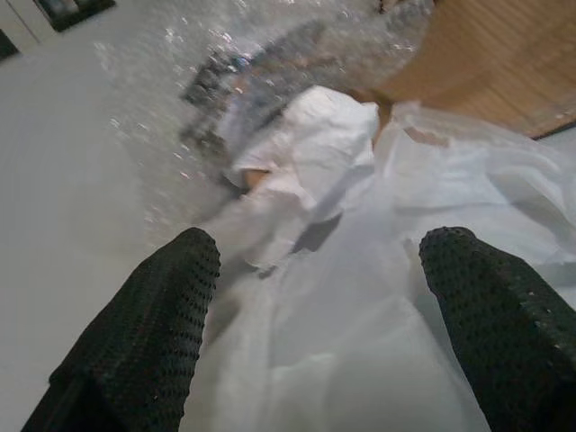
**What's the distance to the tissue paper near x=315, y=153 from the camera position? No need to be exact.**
13 centimeters

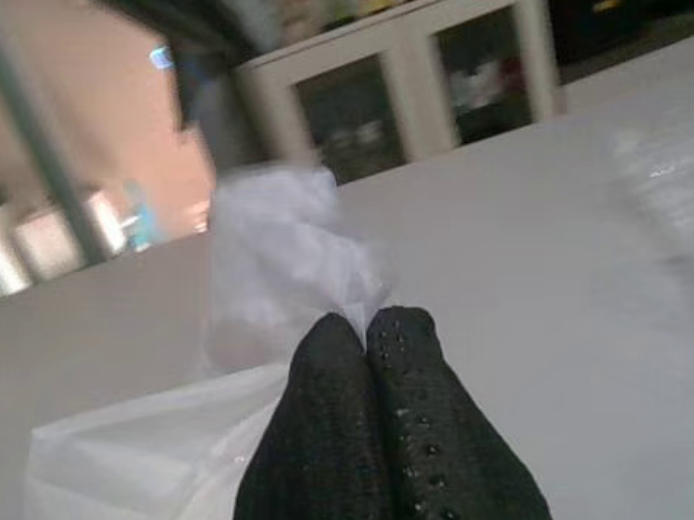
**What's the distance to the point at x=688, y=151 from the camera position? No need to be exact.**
39 centimeters

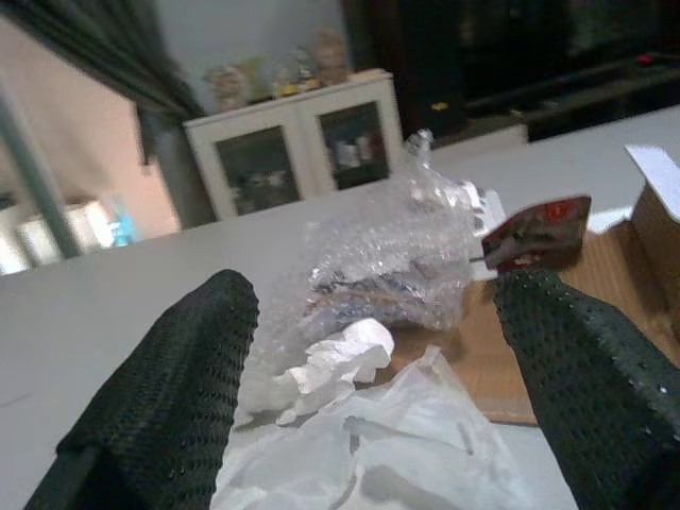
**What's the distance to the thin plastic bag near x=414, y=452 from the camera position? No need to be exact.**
20 centimeters

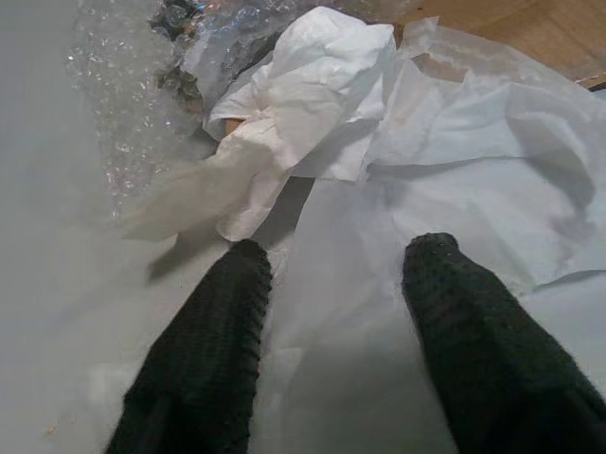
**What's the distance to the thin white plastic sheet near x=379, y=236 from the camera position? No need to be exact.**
11 centimeters

